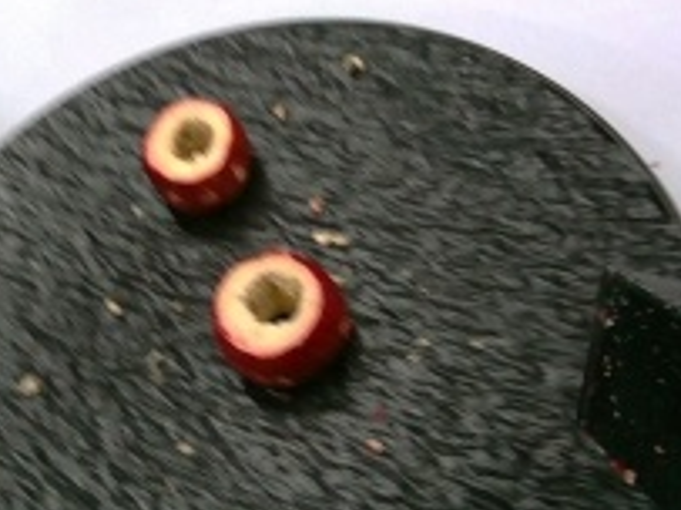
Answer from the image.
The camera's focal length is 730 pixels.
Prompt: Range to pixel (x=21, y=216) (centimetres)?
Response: 20.9 centimetres

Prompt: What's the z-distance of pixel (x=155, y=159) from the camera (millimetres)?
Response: 192 millimetres

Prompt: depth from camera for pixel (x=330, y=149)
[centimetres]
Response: 20.4 centimetres

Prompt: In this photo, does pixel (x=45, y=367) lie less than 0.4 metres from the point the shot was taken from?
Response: yes

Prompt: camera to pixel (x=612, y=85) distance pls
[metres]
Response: 0.214 metres

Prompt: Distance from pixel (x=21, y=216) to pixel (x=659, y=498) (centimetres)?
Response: 18.3 centimetres

